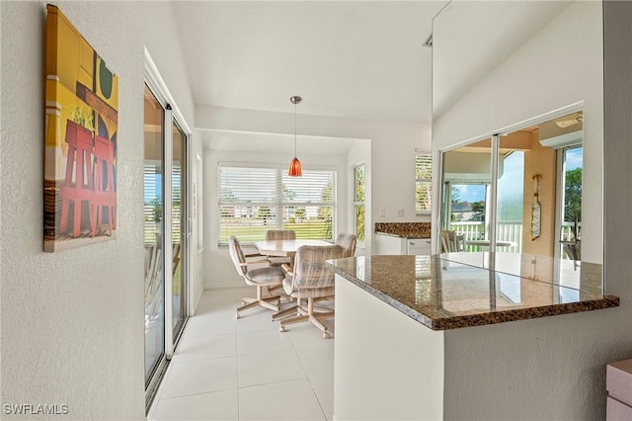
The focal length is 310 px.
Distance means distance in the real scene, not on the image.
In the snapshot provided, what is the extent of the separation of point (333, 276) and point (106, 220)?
2.27 meters

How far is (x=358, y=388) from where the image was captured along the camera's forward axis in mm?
1345

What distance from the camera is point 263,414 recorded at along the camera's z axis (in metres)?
1.81

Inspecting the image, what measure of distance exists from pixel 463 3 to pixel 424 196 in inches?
124

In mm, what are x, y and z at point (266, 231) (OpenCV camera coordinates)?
(-766, 326, 4824)

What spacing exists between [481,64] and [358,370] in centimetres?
147

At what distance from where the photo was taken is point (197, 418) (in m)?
1.77

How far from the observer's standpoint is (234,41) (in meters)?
2.61

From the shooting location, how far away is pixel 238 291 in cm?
448

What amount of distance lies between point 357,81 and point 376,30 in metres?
0.79

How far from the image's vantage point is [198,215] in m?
4.26

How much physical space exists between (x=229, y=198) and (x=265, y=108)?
60.1 inches

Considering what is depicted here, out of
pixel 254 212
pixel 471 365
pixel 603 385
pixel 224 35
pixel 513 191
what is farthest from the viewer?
pixel 254 212

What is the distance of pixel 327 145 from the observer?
4.75m

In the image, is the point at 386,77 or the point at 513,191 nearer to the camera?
the point at 513,191

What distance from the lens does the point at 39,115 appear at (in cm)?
74

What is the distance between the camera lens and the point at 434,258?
1.61 m

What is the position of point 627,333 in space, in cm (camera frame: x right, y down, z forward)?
(103, 41, 104)

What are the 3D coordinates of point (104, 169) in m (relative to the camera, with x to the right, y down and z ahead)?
(-0.70, -0.14, 1.04)

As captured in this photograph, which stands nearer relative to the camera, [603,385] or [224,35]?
[603,385]

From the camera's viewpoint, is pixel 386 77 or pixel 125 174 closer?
pixel 125 174

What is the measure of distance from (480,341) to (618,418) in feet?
1.70

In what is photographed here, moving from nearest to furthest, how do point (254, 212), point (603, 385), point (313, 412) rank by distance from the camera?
point (603, 385) → point (313, 412) → point (254, 212)
